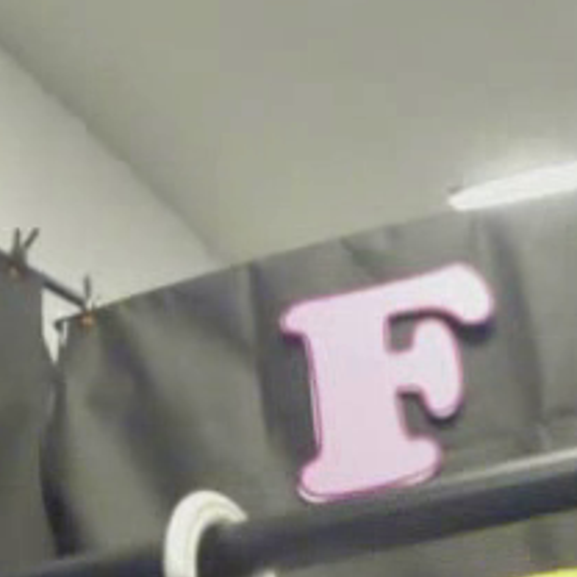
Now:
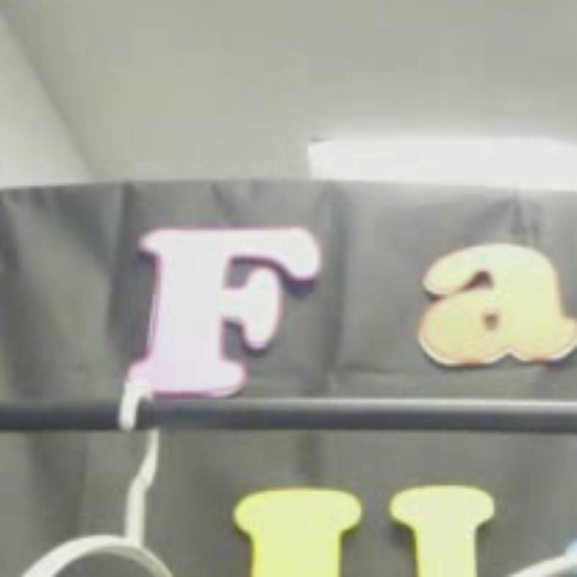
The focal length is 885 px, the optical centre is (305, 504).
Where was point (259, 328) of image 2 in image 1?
[441, 392]
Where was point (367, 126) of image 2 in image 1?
[503, 144]
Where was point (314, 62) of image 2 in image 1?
[418, 104]
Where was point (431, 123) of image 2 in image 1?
[560, 140]
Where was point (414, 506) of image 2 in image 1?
out of view
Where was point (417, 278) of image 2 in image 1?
out of view
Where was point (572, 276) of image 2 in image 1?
out of view
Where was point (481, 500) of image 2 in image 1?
out of view
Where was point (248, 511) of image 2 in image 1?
out of view
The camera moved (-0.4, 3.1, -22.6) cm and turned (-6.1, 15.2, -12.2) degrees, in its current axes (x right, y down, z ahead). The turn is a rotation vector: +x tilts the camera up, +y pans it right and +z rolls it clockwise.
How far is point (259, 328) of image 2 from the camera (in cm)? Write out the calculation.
Same point in image 1: (441, 392)
Lens distortion: too large to triangulate
Depth by eye ≈ 125.4 cm
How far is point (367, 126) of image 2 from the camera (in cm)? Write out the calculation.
Same point in image 1: (503, 144)
Lens distortion: too large to triangulate
Depth by eye ≈ 272.3 cm
